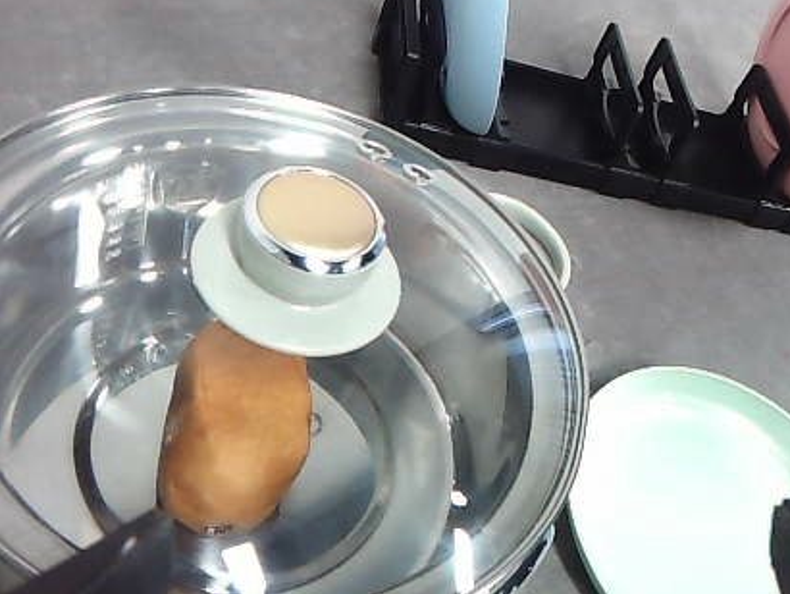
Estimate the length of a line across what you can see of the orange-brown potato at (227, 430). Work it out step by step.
Actual size ≈ 5.8 cm
Endpoints: (166, 417), (307, 449)
Apparent size = sqrt((307 - 166)^2 + (449 - 417)^2) = 145 px
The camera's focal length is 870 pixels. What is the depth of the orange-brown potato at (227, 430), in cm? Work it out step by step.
Distance = focal length * actual size / apparent size = 870 * 5.8 / 145 = 34.8 cm
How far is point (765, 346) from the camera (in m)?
0.64
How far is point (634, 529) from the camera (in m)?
0.49
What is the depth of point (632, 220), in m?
0.68
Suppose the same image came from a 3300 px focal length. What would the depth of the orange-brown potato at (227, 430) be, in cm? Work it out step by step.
Distance = focal length * actual size / apparent size = 3300 * 5.8 / 145 = 132.0 cm
